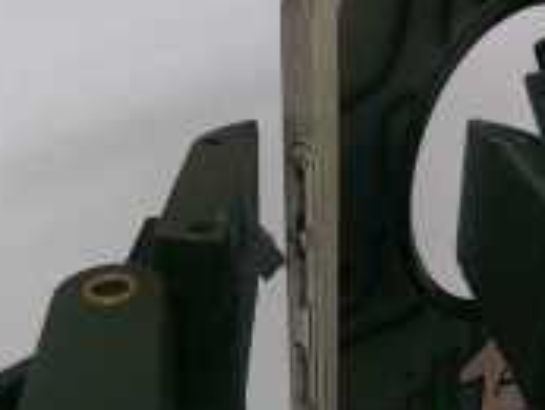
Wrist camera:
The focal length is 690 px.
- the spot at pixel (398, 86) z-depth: 0.082 meters
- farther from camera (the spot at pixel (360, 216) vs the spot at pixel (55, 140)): The spot at pixel (55, 140)
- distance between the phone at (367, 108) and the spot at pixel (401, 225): 0.017 meters
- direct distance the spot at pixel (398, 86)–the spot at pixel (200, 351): 0.039 meters
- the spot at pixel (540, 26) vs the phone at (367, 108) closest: The phone at (367, 108)
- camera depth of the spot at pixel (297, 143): 0.083 meters
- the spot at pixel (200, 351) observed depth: 0.079 meters
